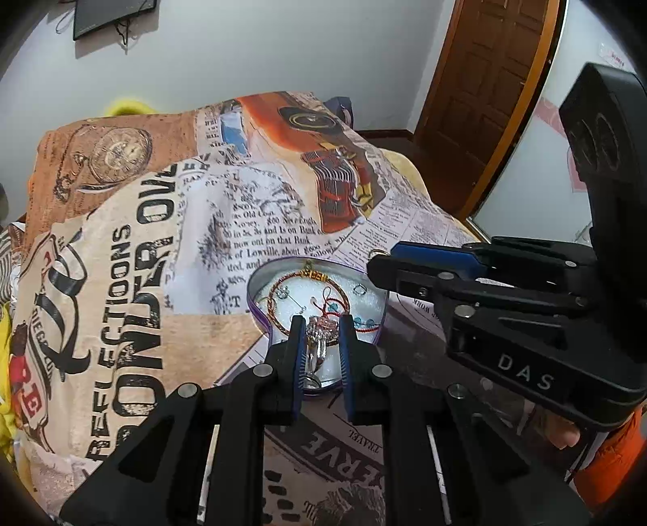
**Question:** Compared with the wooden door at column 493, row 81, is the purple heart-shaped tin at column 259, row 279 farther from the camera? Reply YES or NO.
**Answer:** NO

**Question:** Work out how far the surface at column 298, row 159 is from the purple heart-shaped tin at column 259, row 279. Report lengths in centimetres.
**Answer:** ~28.3 centimetres

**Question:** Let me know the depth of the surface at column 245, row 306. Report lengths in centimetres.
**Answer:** ~18.5 centimetres

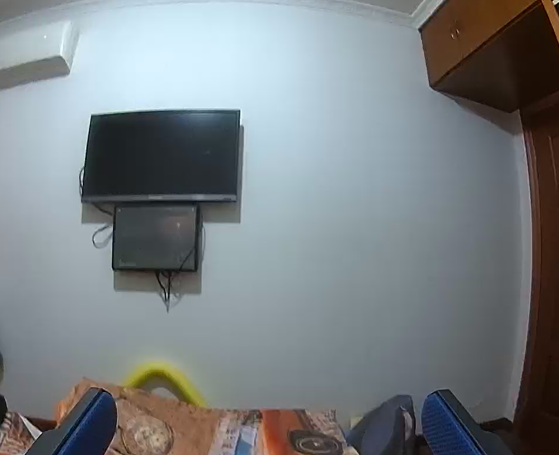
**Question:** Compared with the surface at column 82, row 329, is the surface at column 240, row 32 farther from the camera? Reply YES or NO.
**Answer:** YES

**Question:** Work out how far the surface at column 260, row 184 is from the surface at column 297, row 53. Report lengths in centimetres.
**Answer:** ~76.4 centimetres

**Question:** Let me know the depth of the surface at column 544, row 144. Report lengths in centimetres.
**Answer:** ~167.9 centimetres

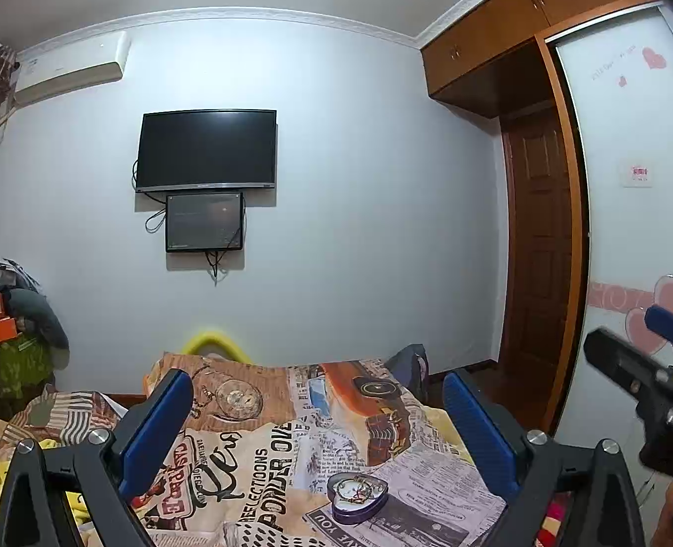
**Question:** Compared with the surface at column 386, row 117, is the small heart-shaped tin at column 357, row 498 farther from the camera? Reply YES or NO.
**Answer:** NO

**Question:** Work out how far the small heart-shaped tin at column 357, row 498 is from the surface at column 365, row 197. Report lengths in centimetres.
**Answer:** ~154.4 centimetres

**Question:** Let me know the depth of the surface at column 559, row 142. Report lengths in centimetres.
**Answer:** ~146.8 centimetres

